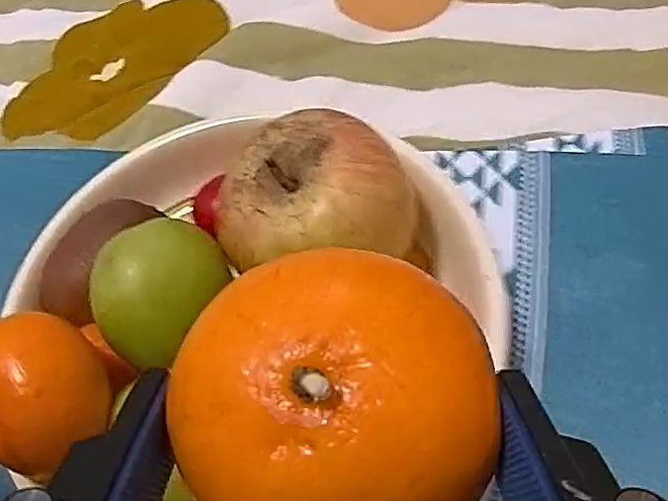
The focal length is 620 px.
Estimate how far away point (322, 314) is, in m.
0.095
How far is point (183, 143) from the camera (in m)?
0.273
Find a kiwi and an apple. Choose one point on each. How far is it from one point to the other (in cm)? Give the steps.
Kiwi: at (65, 275), depth ≈ 23.5 cm
Apple: at (313, 179), depth ≈ 20.1 cm
Gap across the image ≈ 10.8 cm
Depth gap = 23.5 - 20.1 = 3.4 cm
Total distance = √(gap across the image² + depth gap²) = √(10.8² + 3.4²) = 11.3 cm
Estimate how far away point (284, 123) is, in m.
0.219
